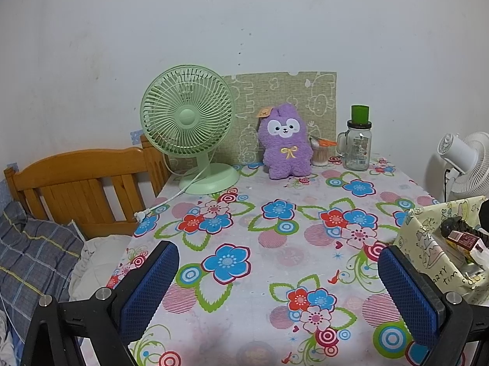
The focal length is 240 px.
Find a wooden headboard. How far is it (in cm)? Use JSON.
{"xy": [79, 183], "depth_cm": 67.9}
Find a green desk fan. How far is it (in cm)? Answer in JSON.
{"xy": [190, 124], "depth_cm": 48.7}
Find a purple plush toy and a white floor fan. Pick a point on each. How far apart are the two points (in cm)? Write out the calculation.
Purple plush toy: pixel (285, 145), depth ≈ 64.8 cm
White floor fan: pixel (469, 161), depth ≈ 68.0 cm
Gap across the image ≈ 69.1 cm
Depth gap = 68.0 - 64.8 = 3.2 cm
Distance = √(gap across the image² + depth gap²) = √(69.1² + 3.2²) = 69.2 cm
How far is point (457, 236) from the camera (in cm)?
24.7
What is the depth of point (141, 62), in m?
0.603
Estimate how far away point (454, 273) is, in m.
0.197
